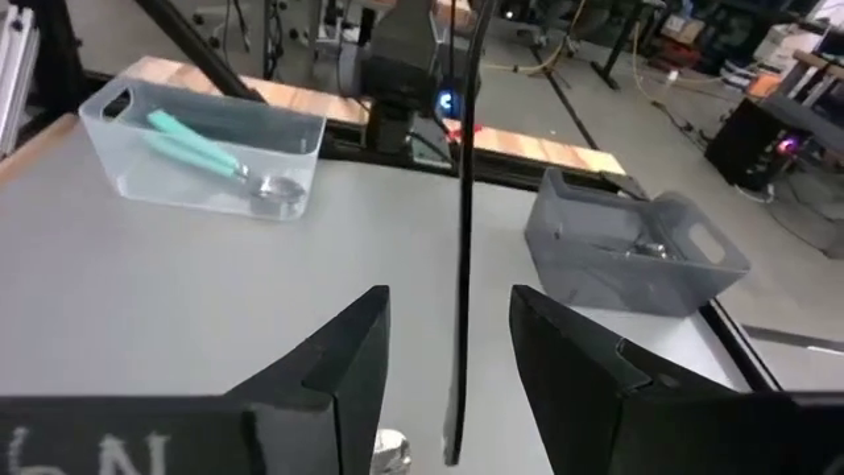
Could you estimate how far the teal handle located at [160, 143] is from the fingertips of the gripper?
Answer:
The teal handle located at [160, 143] is 37.7 cm away.
